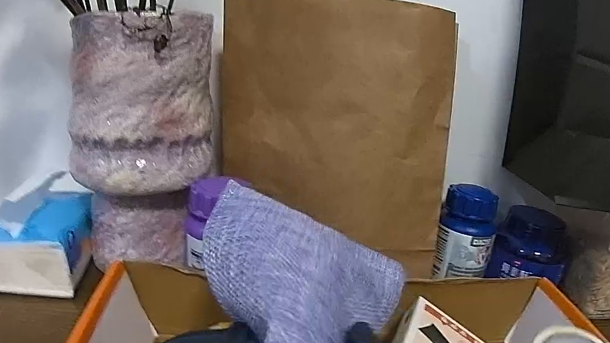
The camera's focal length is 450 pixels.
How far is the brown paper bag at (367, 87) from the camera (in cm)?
39.4
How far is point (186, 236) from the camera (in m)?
0.357
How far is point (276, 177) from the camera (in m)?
0.390
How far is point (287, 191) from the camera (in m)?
0.390
